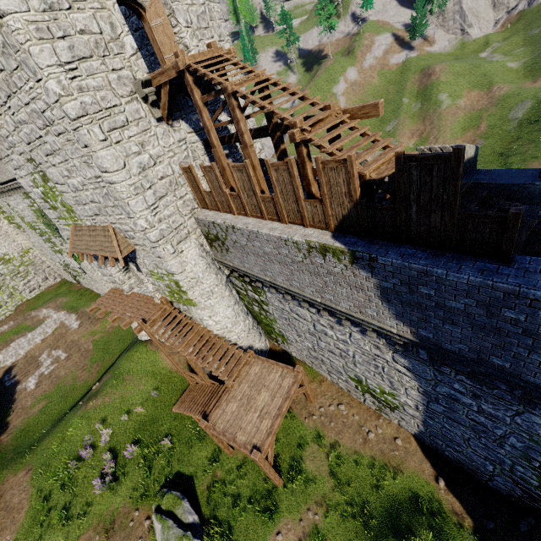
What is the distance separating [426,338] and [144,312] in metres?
13.8

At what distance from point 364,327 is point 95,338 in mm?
26190

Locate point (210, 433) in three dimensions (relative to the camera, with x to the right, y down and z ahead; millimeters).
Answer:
(-2699, 7369, 12250)

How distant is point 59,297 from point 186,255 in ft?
98.3

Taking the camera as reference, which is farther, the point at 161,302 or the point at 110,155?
the point at 161,302

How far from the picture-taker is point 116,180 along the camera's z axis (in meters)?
10.3

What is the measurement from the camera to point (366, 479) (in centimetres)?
1158

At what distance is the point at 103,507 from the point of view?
13.8 meters

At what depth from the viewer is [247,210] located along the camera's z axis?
1052cm

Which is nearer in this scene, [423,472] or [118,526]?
[423,472]

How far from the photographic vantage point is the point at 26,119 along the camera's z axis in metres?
10.5

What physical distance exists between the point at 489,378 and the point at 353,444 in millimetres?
7927

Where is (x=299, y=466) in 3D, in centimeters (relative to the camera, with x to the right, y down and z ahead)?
(135, 903, 1248)

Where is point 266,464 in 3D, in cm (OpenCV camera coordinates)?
(-15, 772, 1077)

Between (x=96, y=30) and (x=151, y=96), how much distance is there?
2.31 m

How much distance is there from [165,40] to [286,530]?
2150 cm

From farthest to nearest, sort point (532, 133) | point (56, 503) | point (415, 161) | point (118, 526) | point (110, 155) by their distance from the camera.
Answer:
point (532, 133) > point (56, 503) > point (118, 526) > point (110, 155) > point (415, 161)

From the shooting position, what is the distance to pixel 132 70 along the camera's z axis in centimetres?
1023

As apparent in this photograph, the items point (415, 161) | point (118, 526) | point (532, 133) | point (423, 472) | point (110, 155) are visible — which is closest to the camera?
point (415, 161)

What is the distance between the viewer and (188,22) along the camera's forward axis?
11812 millimetres

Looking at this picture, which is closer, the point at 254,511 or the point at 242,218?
the point at 242,218

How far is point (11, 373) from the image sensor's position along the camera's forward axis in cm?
2475

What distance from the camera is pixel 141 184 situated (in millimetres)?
10914
